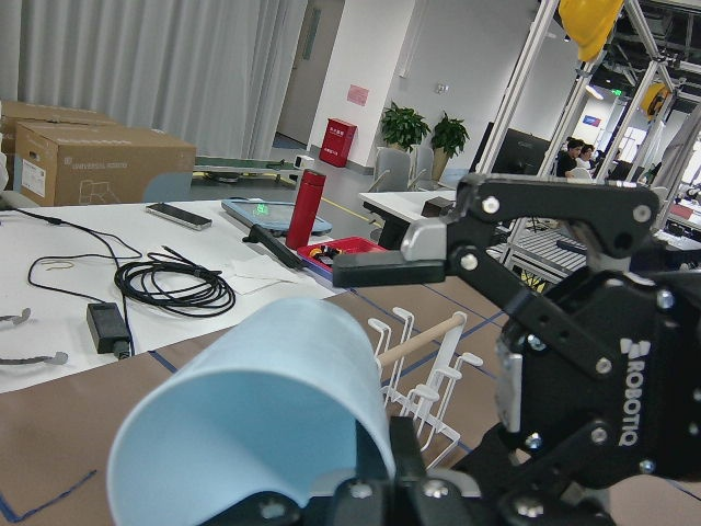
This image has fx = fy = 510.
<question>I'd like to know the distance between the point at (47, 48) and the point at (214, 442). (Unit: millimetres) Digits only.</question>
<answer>3668</answer>
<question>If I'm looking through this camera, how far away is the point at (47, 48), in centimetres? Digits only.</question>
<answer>305.9</answer>
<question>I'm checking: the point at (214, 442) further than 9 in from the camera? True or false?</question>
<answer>False</answer>
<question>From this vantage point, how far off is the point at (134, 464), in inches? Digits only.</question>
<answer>5.8</answer>
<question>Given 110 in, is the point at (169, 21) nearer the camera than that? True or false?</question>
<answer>False</answer>
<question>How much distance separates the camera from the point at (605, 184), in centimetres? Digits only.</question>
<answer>16.4</answer>
